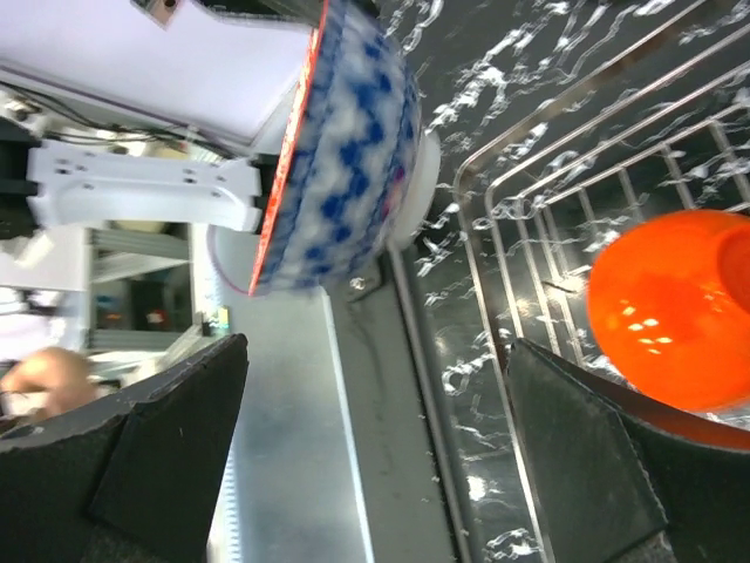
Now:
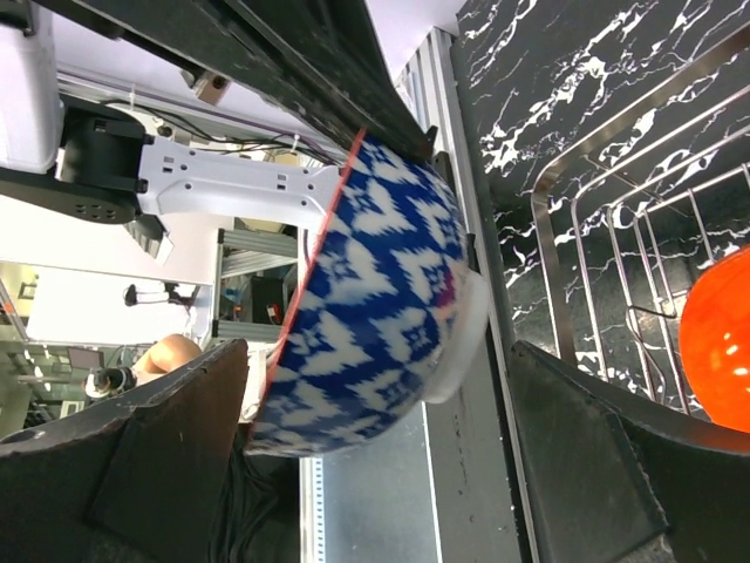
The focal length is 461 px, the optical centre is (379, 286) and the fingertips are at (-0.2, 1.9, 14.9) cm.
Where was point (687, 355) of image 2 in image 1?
[596, 324]
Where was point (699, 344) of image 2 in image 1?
[607, 308]
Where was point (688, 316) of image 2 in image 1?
[594, 287]
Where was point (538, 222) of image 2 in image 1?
[462, 210]
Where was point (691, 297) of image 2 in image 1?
[595, 270]
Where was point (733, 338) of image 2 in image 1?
[632, 301]
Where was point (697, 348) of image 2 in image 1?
[607, 312]
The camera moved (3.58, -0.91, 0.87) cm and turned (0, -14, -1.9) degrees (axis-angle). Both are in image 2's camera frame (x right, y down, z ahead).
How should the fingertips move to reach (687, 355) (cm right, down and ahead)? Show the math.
Match in image 1: (596, 324)
Lens distortion: small
Without the rotation = (596, 324) rotated by (0, 14, 1.9) degrees = (753, 341)
Parallax in x = 753 - 687 = 66 px
Pixels from centre = 753 - 379 = 374 px
Depth = (focal length * move right - pixels from centre * move ahead) / parallax = (461 * 3.58 - 374 * 0.87) / 66 = (1650.38 - 325.38) / 66 = 1325 / 66 = 20.1 cm
Right of the camera ≈ 13.6 cm
Down from the camera ≈ 3.1 cm
Offset = (right, down, depth) - fingertips = (13.6, 3.1, 20.1) - (-0.2, 1.9, 14.9) = (13.8, 1.2, 5.2) cm
Would the fingertips close on that exact spot? no
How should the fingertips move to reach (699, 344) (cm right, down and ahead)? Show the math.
Match in image 1: (607, 308)
Lens distortion: small
Without the rotation = (607, 308) rotated by (0, 14, 1.9) degrees = (769, 323)
Parallax in x = 769 - 699 = 70 px
Pixels from centre = 769 - 379 = 390 px
Depth = (focal length * move right - pixels from centre * move ahead) / parallax = (461 * 3.58 - 390 * 0.87) / 70 = (1650.38 - 339.3) / 70 = 1311.08 / 70 = 18.7 cm
Right of the camera ≈ 13.2 cm
Down from the camera ≈ 2.4 cm
Offset = (right, down, depth) - fingertips = (13.2, 2.4, 18.7) - (-0.2, 1.9, 14.9) = (13.4, 0.5, 3.8) cm
Would the fingertips close on that exact spot? no
